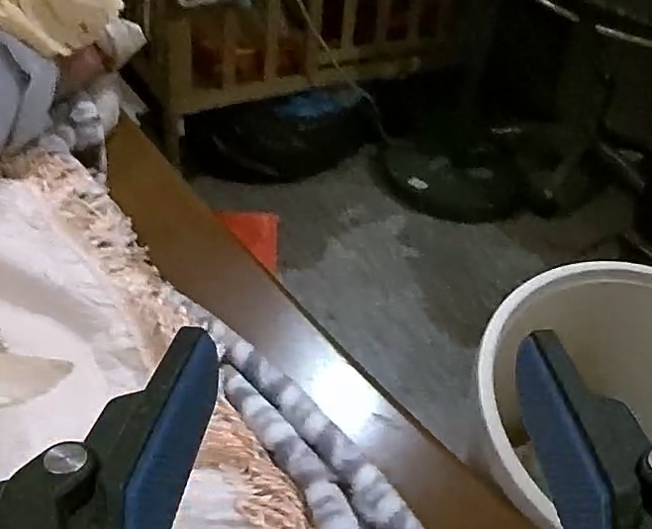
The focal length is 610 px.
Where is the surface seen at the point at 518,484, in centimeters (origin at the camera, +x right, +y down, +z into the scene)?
(9.6, 11.5, 28.8)

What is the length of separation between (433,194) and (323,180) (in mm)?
245

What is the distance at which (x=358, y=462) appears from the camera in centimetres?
28.5

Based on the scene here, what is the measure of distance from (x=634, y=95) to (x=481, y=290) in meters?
0.666

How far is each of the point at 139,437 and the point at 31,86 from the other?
1.353 ft

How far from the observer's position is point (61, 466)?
0.080m

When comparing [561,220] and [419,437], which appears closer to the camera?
[419,437]

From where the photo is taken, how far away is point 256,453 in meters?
0.283

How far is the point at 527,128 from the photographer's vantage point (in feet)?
4.613

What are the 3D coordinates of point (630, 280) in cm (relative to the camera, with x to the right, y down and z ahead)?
(23.8, 1.7, 43.7)

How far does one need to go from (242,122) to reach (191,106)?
0.432 feet

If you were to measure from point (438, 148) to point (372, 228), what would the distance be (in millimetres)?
310

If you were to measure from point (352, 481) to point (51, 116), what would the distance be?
407 millimetres

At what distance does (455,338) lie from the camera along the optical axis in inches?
39.37

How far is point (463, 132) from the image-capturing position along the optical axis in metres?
1.380

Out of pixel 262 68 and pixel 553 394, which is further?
pixel 262 68

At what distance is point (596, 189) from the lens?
135.4cm

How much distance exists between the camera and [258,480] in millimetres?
274

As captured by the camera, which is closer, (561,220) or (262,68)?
(262,68)

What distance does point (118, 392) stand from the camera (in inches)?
12.69

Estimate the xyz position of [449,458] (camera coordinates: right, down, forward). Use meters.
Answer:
(0.064, 0.104, 0.308)

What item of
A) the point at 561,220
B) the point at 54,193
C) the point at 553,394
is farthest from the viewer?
the point at 561,220

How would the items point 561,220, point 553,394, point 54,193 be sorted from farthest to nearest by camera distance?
point 561,220 → point 54,193 → point 553,394
